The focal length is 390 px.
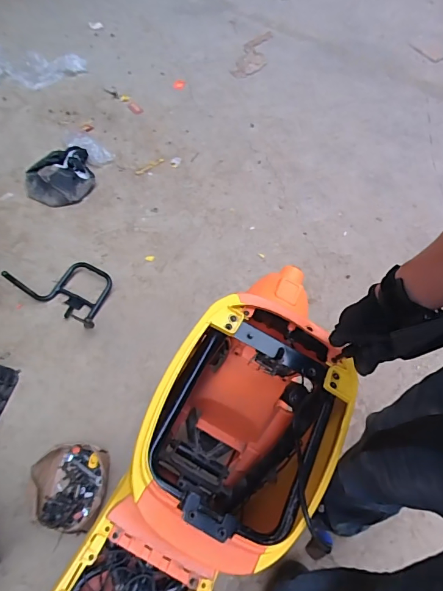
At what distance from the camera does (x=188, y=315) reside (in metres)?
1.29

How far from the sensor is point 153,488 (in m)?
0.49

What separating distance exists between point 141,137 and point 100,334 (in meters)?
1.01

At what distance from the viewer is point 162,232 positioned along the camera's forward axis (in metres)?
1.48

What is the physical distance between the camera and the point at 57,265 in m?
1.41

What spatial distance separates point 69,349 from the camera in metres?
1.21

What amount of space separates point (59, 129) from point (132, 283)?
3.156ft

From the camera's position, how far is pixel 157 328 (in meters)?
1.27

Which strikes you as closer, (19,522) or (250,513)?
(250,513)

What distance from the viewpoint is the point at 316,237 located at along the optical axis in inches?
58.92

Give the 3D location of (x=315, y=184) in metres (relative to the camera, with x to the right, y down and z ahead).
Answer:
(0.405, -0.481, 1.668)

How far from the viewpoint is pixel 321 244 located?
4.864ft

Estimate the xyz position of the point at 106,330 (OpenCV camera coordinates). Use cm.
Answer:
(-37.2, 11.3, 124.8)

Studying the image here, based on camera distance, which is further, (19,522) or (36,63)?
(36,63)

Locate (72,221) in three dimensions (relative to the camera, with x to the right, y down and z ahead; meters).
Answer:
(-0.579, -0.286, 1.503)

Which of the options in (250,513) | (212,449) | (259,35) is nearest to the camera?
(250,513)

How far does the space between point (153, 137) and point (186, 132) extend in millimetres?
164

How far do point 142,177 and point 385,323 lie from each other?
4.619 feet

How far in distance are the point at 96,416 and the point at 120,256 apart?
571 mm

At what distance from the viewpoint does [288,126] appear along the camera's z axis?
6.019ft

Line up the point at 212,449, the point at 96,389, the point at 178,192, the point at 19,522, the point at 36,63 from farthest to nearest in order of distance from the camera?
1. the point at 36,63
2. the point at 178,192
3. the point at 96,389
4. the point at 19,522
5. the point at 212,449

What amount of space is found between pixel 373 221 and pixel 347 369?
1153 millimetres
